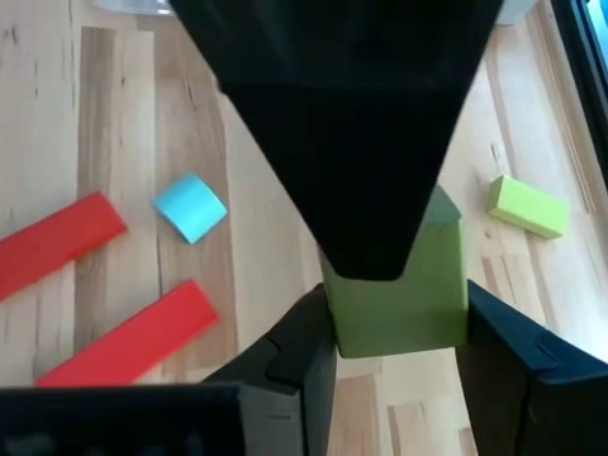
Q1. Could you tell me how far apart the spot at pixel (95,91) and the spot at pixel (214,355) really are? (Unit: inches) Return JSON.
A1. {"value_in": 7.3}

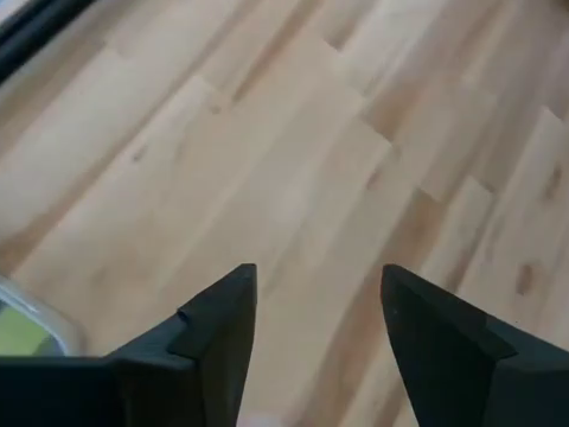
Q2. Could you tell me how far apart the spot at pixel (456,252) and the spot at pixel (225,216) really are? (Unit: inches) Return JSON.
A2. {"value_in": 8.8}

